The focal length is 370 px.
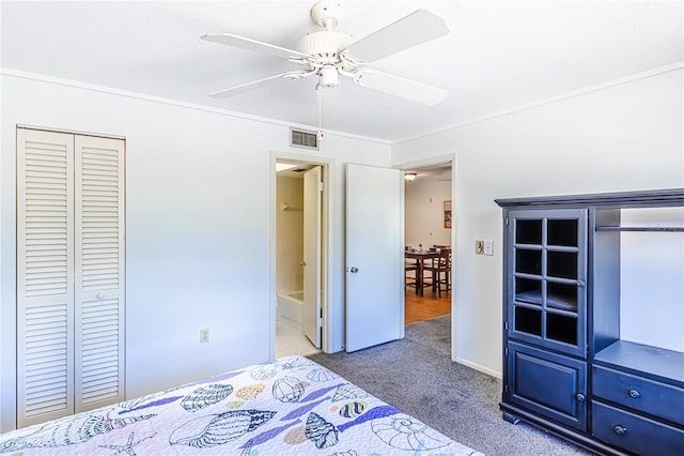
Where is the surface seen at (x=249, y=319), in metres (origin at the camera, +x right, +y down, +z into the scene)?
(-0.83, 0.82, 3.28)

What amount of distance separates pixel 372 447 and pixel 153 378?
222cm

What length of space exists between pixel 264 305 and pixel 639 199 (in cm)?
283

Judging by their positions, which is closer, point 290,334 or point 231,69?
point 231,69

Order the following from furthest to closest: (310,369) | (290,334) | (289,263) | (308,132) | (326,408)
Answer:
(289,263) → (290,334) → (308,132) → (310,369) → (326,408)

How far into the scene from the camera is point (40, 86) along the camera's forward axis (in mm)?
2398

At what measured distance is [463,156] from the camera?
11.3 feet

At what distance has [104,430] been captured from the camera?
1.40 meters

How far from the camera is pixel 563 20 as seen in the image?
1.74 metres

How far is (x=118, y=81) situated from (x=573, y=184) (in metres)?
3.29

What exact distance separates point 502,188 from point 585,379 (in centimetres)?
157

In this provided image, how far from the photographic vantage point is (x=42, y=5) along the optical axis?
163 centimetres

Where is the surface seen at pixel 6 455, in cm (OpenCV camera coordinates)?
(-113, 77, 124)

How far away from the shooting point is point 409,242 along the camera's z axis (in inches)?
344

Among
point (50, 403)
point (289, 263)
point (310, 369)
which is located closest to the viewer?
point (310, 369)

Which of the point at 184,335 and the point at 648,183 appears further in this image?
the point at 184,335

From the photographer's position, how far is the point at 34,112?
2.39 metres

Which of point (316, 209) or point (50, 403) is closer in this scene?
point (50, 403)

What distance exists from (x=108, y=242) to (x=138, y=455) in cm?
186

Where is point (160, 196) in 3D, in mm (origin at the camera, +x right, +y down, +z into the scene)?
(-1400, -244, 2836)

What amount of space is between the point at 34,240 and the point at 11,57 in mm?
1109

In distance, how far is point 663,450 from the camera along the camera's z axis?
73.2 inches

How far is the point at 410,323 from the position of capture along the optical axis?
192 inches
